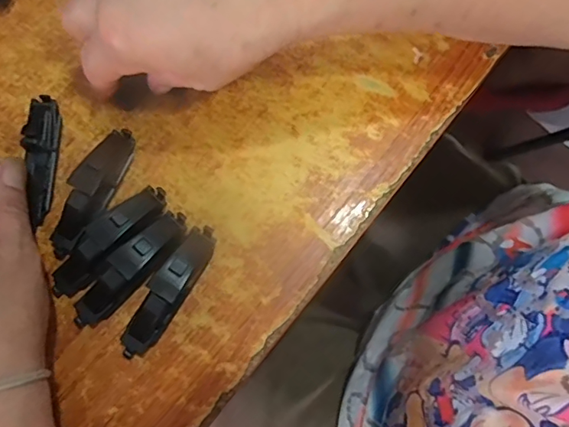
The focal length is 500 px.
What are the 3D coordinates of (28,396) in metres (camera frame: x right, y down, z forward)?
(-0.117, 0.084, 0.225)

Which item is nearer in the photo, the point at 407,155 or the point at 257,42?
the point at 257,42

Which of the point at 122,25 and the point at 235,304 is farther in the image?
the point at 235,304

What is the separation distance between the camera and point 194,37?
226 millimetres

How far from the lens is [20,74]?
0.322 m

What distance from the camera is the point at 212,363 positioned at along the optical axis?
280 mm

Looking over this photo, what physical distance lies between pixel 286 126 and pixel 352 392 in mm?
219

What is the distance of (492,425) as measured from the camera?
231 millimetres

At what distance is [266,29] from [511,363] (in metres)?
0.194

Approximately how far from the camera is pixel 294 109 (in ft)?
1.045

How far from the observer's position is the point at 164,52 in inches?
9.06

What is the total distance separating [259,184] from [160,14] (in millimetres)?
117

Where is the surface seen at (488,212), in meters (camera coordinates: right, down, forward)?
(0.182, -0.001, 0.452)

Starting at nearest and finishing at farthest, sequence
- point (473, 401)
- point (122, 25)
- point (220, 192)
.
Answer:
point (122, 25), point (473, 401), point (220, 192)

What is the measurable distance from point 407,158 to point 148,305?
0.581 ft

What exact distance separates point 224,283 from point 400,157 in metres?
0.133

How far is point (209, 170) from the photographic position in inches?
12.13

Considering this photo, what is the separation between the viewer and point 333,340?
1.496 ft

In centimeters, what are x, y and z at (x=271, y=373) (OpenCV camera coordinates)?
(-1.1, 12.8, 40.0)

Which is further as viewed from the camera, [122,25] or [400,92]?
[400,92]

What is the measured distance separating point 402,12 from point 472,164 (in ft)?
0.926

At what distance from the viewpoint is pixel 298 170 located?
309 mm

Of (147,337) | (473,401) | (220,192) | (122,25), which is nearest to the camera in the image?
(122,25)
